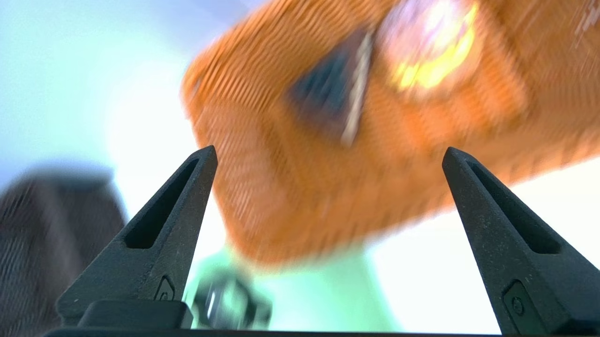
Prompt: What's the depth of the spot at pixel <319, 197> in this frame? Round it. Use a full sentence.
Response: Relative to the camera, the spot at pixel <319, 197> sits at a depth of 30 cm.

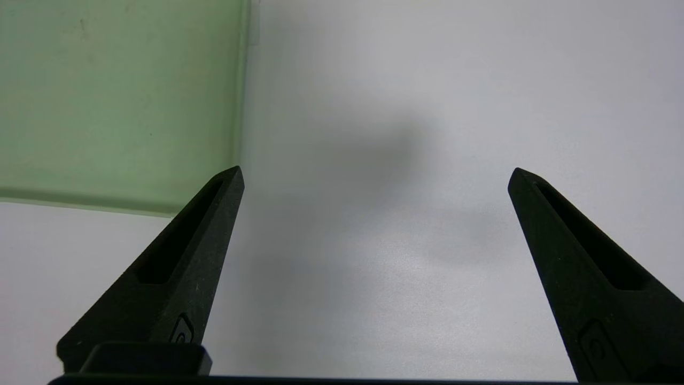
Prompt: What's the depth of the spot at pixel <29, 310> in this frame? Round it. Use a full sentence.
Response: Relative to the camera, the spot at pixel <29, 310> sits at a depth of 23 cm.

